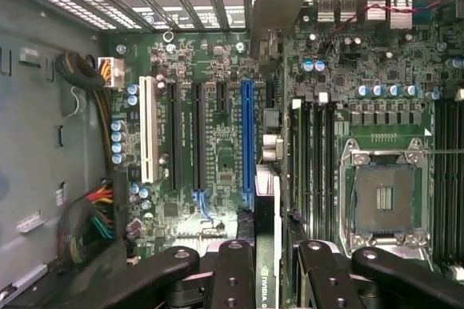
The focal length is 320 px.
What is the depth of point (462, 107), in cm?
26.0
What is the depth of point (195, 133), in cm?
26.2
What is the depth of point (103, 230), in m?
0.238
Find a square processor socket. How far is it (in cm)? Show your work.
Position in the image: (386, 189)
Opposite edges: (387, 166), (387, 232)
Apparent span = 232 - 166 = 66 px
Physical span ≈ 5.7 cm
Distance = focal length × physical span / apparent span = 320 × 5.7 / 66 = 27.6 cm
